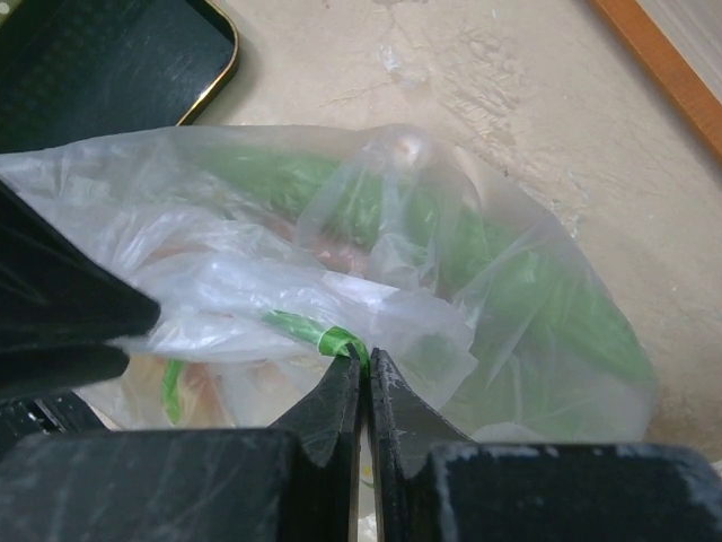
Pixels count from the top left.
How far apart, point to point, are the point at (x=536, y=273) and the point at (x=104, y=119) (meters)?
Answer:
0.36 m
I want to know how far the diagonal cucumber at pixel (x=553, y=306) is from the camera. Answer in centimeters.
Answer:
32 cm
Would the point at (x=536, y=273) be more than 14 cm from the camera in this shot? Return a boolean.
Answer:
True
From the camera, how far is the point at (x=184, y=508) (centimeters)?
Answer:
3 cm
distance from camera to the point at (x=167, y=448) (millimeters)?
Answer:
34 mm
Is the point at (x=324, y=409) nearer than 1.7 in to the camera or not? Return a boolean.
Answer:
False
